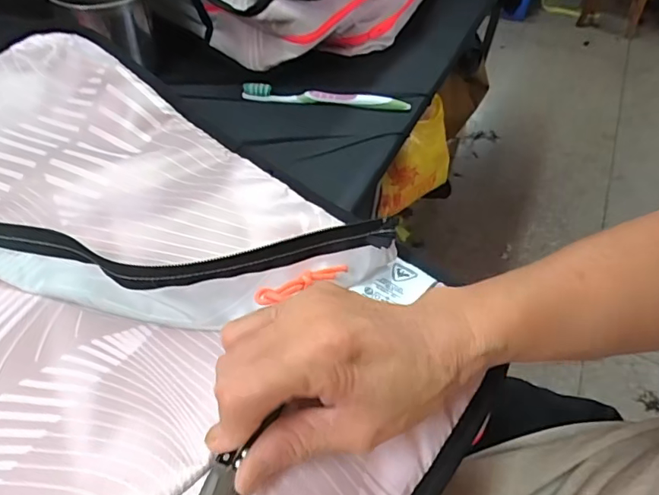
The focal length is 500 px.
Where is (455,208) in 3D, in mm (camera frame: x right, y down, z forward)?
(389, -120, 1539)

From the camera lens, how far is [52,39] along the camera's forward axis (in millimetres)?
459

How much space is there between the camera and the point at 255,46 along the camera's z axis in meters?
0.56

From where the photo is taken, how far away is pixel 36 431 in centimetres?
23.9

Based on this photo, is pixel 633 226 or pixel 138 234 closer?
pixel 633 226

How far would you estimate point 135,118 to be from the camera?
0.43m

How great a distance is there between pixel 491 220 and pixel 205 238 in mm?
1315

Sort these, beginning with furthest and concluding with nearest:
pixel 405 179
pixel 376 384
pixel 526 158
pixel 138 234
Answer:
pixel 526 158
pixel 405 179
pixel 138 234
pixel 376 384

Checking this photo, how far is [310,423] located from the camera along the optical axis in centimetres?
22.8

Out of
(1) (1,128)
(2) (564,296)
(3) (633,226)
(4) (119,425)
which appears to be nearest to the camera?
(4) (119,425)

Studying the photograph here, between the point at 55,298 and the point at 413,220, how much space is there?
123.4cm

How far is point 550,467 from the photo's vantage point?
0.36 m

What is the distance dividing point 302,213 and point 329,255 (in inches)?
2.79

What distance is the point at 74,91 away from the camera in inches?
17.44

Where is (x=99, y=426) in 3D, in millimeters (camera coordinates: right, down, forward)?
(-108, 84, 242)

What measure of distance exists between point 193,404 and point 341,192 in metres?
0.30

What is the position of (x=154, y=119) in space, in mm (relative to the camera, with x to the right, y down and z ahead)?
(-150, -110, 435)

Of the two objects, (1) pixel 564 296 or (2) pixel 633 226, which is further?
(2) pixel 633 226

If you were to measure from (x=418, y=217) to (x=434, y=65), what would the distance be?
82.7cm

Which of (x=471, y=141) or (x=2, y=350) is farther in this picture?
(x=471, y=141)

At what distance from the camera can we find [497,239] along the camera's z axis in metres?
1.50

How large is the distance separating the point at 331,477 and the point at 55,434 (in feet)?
0.43

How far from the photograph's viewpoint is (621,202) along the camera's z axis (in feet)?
5.57
